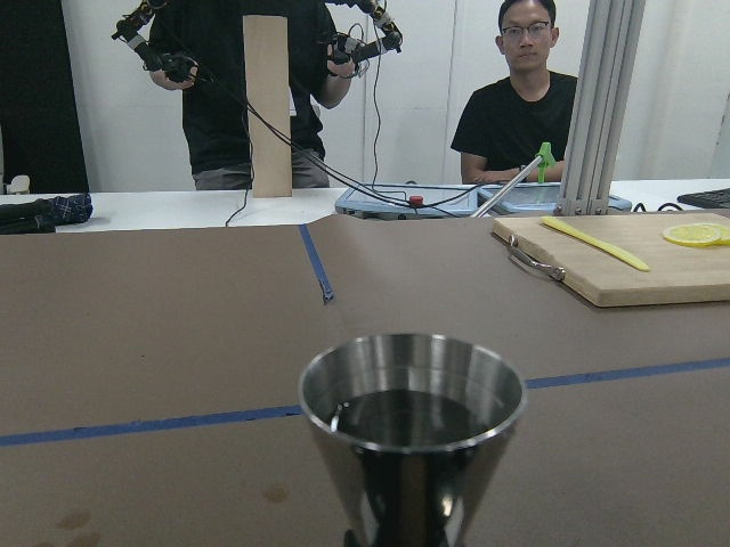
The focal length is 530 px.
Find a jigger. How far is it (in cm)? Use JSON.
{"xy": [412, 413], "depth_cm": 13.6}
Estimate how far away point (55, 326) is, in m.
0.41
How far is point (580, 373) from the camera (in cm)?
36.8
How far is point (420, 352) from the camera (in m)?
0.14
